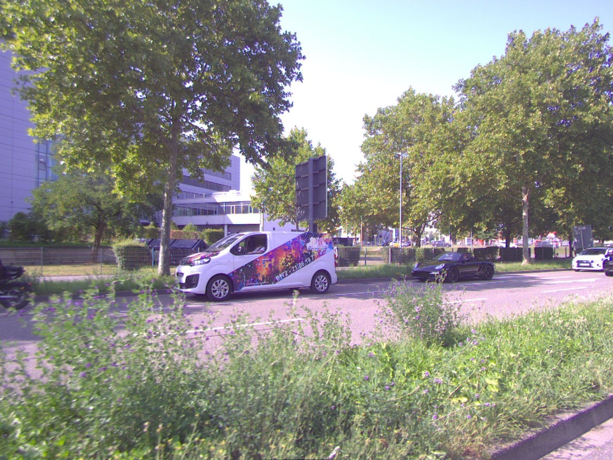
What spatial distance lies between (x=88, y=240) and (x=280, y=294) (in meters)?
28.3

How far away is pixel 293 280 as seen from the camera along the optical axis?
11.2 m

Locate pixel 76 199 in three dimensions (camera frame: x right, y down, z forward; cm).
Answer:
(-1475, -189, 2390)

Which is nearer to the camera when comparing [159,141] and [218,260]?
[218,260]

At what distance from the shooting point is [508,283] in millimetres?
14169

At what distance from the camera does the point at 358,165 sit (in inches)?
1362

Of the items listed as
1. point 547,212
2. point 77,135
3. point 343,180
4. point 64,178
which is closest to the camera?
point 77,135

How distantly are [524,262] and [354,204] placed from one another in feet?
48.0

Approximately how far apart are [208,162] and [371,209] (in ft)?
66.7

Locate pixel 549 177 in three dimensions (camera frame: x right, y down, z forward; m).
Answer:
(18.12, -3.77, 28.53)

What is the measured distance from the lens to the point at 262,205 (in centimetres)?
4109

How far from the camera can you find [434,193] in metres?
25.9

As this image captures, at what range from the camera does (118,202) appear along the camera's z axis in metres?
23.7

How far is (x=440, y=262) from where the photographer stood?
51.7ft

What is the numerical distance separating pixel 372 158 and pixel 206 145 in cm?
2084

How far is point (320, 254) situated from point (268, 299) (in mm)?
2528

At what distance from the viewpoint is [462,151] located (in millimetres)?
24273

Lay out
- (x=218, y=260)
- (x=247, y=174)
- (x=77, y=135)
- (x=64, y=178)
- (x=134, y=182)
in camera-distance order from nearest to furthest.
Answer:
(x=218, y=260), (x=77, y=135), (x=134, y=182), (x=64, y=178), (x=247, y=174)

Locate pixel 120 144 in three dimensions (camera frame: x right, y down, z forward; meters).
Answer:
(-7.73, -3.41, 15.60)

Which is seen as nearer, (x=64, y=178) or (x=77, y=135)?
(x=77, y=135)

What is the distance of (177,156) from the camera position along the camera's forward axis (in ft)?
55.0

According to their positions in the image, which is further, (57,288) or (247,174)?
(247,174)

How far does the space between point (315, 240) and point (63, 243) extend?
26.7 m
